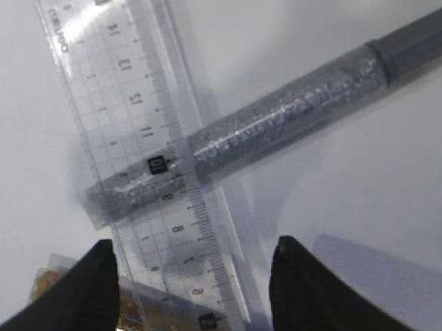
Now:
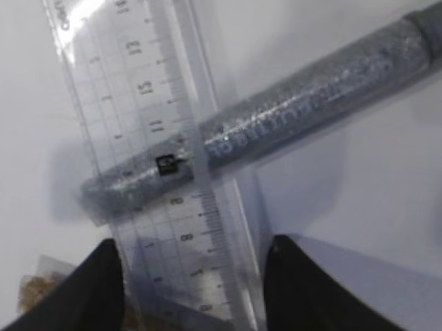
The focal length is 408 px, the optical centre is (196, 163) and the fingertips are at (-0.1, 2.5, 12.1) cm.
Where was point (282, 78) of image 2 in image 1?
[261, 94]
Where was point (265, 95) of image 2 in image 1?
[246, 109]
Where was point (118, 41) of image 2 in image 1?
[110, 59]
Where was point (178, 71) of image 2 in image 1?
[164, 83]
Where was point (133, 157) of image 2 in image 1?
[128, 161]
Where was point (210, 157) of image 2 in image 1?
[197, 161]
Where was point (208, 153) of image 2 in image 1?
[195, 158]
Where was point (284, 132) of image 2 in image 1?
[264, 140]
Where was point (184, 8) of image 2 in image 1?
[167, 31]
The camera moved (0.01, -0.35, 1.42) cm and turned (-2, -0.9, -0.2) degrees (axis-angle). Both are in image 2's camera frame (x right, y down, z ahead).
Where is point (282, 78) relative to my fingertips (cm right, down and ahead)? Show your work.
Same point in image 1: (261, 94)
Lens distortion: small, but there's too little parallax to triangulate reliably
Estimated depth ≈ 11.0 cm
Right of the camera = (x − centre x) × depth ÷ focal length = (282 − 196) × 11.0 ÷ 408 = 2.3 cm
Down from the camera = (y − centre y) × depth ÷ focal length = (78 − 163) × 11.0 ÷ 408 = -2.3 cm
From the fingertips = (right, down, depth) − fingertips = (2.3, -2.3, 11.0) − (-0.1, 2.5, 12.1) = (2.4, -4.8, -1.1) cm
Would the fingertips close on that exact spot? no
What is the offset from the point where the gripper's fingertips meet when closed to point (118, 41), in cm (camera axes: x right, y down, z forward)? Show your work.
Same point in image 1: (110, 59)
Lens distortion: small
With the camera's turn undone = (110, 59) rotated by (2, 0.9, 0.2) degrees = (116, 44)
Parallax in y = 44 − 41 = 3 px, too small to triangulate
Estimated depth ≈ 11.3 cm
Right of the camera = (x − centre x) × depth ÷ focal length = (118 − 196) × 11.3 ÷ 408 = -2.2 cm
Down from the camera = (y − centre y) × depth ÷ focal length = (41 − 163) × 11.3 ÷ 408 = -3.4 cm
From the fingertips = (right, down, depth) − fingertips = (-2.2, -3.4, 11.3) − (-0.1, 2.5, 12.1) = (-2.1, -5.9, -0.8) cm
Would the fingertips close on that exact spot? no
